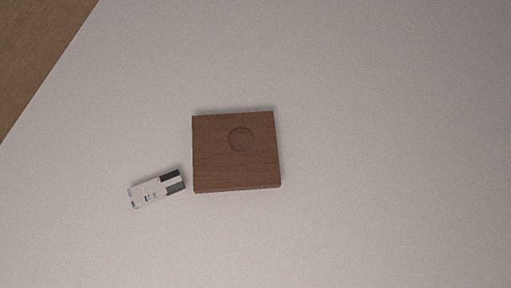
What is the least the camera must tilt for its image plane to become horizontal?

20 degrees

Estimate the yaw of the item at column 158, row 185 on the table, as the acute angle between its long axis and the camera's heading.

61 degrees

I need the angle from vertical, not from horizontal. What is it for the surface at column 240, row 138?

90 degrees

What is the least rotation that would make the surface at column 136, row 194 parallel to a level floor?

0 degrees

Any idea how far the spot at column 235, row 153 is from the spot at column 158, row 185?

4 inches

